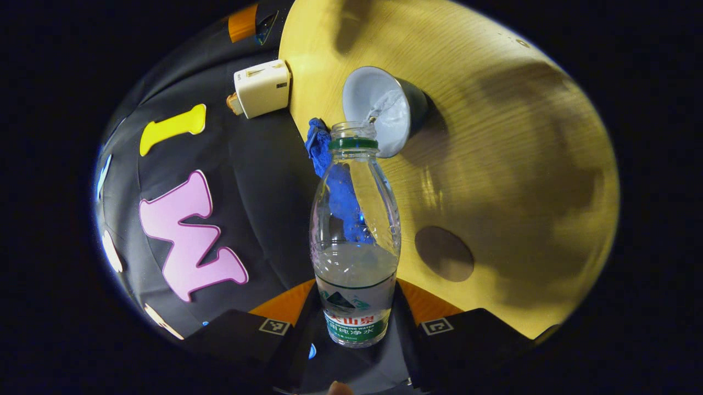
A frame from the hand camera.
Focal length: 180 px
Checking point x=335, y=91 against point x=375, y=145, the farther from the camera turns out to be point x=335, y=91.
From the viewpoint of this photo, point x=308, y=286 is 0.118 m away.
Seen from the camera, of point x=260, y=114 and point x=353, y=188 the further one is point x=260, y=114.
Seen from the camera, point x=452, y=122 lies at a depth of 0.108 m.
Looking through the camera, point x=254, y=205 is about 0.407 m away.
